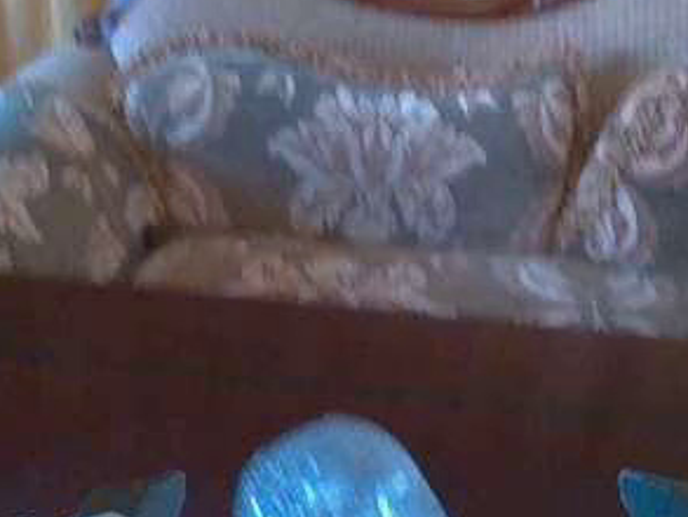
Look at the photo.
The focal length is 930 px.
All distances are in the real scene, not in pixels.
- the spot at 536,59 to the spot at 398,19 straight line: 0.25 m.
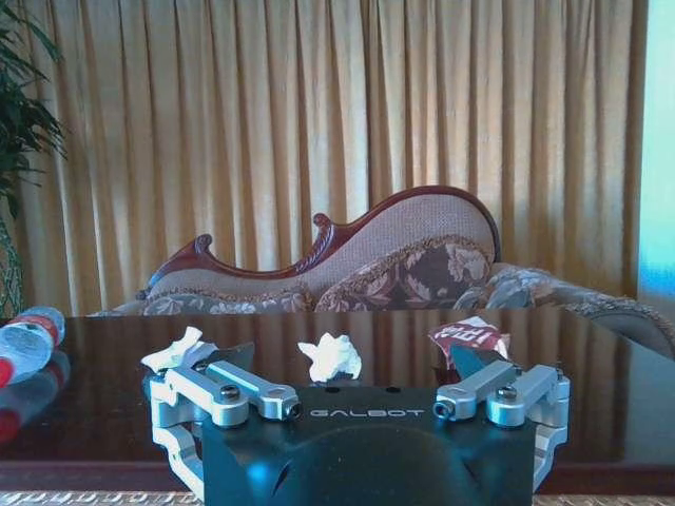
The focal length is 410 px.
- the wads near 329,357 to the bottle near 26,332 straight line: 0.38 m.
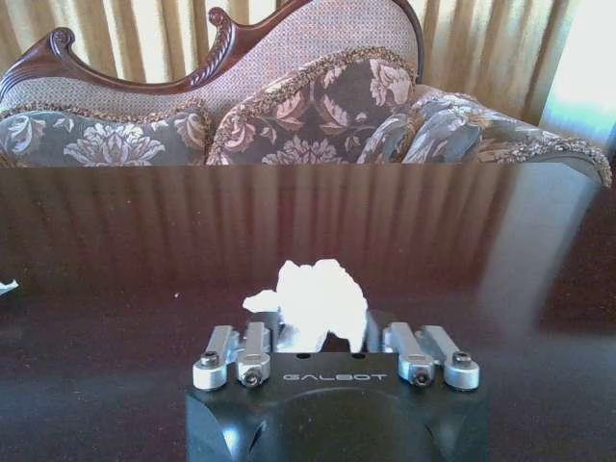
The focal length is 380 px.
- the spot at 186,141 to the spot at 38,149 straight line: 0.47 m.
